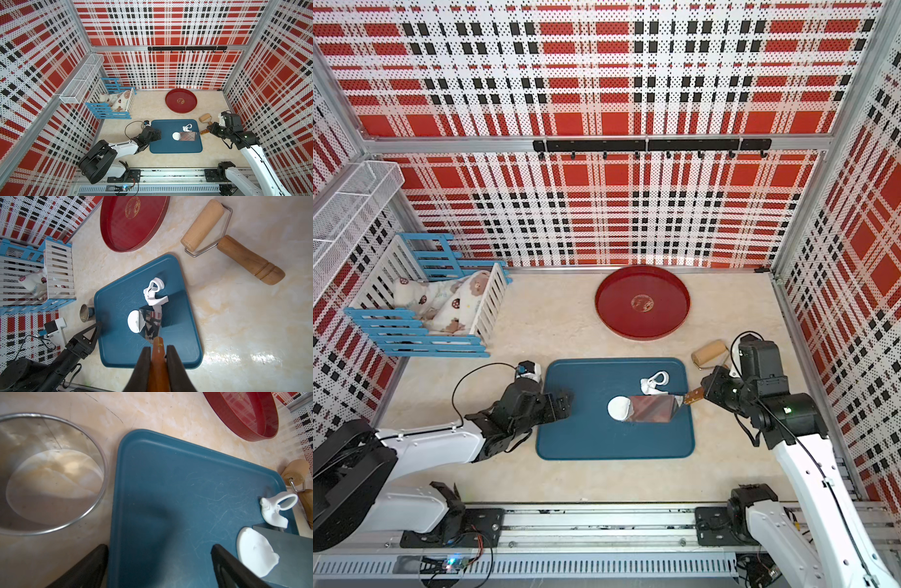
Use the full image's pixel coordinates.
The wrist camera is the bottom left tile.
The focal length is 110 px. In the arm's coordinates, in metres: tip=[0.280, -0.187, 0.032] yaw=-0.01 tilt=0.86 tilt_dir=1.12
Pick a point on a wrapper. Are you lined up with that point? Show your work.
Wrapper: at (254, 554)
Going straight down, the gripper lands at: (151, 547)
Offset right in the picture ≈ 0.160 m
Offset up in the picture ≈ -0.020 m
Picture right, in the arm's axes = (cos(yaw), sin(yaw)) = (cos(-0.01), sin(-0.01)) = (1.000, -0.010)
Picture up, in the arm's axes = (-sin(yaw), cos(yaw)) = (0.010, 1.000)
Move = offset right × picture right + offset up × picture up = 0.160 × (1.000, -0.010) + (-0.020) × (0.010, 1.000) = (0.160, -0.022) m
Target = tip + move = (0.280, -0.187) + (0.160, -0.022) = (0.440, -0.209) m
Distance to move = √(0.160² + (-0.022)²) = 0.162 m
Lined up (within 0.02 m)? 0.162 ≥ 0.02, so no
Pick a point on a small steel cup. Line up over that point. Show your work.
Small steel cup: at (56, 434)
Going straight down, the gripper lands at: (151, 547)
Offset right in the picture ≈ -0.085 m
Offset up in the picture ≈ 0.081 m
Picture right, in the arm's axes = (cos(yaw), sin(yaw)) = (cos(-0.01), sin(-0.01)) = (1.000, -0.010)
Picture up, in the arm's axes = (-sin(yaw), cos(yaw)) = (0.010, 1.000)
Move = offset right × picture right + offset up × picture up = -0.085 × (1.000, -0.010) + 0.081 × (0.010, 1.000) = (-0.084, 0.082) m
Target = tip + move = (0.280, -0.187) + (-0.084, 0.082) = (0.196, -0.105) m
Distance to move = √((-0.084)² + 0.082²) = 0.117 m
Lined up to begin with (within 0.02 m)? 0.117 ≥ 0.02, so no
